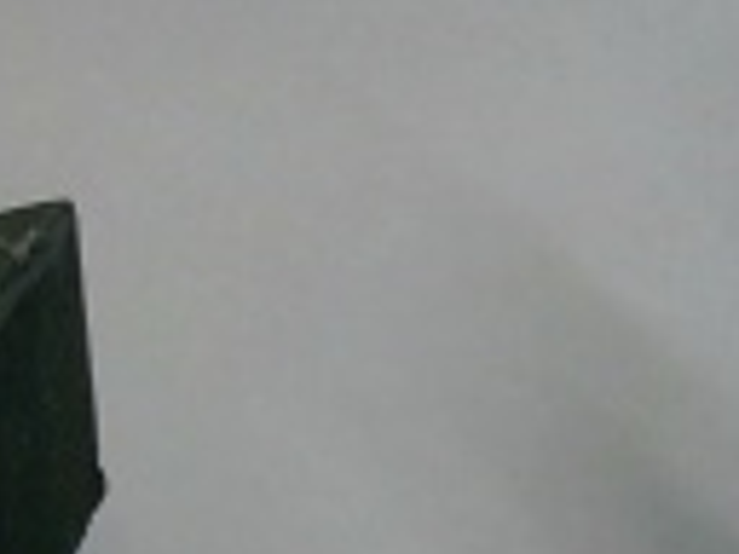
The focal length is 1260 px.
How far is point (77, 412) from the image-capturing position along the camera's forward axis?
0.098 metres

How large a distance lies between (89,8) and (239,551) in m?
0.108

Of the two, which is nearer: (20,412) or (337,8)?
(20,412)

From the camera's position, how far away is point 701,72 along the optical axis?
0.180 metres

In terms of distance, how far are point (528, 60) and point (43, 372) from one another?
0.117 metres

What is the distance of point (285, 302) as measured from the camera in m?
0.180

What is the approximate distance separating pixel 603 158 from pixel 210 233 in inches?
2.33

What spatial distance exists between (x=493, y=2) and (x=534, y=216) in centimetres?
4.2

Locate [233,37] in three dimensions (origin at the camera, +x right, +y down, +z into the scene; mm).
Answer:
(-22, -40, 210)

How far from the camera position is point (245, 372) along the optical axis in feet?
0.575

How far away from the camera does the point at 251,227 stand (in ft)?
0.618

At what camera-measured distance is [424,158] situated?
18.6 centimetres

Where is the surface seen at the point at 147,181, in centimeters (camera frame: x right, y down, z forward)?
(-3.5, -1.5, 19.9)

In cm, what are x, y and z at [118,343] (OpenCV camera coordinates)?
(-3.6, 1.0, 18.4)

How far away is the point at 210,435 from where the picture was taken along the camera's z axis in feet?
0.563

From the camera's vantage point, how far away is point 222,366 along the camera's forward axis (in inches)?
6.97

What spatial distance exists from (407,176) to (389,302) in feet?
0.070

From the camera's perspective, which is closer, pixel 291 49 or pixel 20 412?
pixel 20 412

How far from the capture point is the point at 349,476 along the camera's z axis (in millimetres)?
163
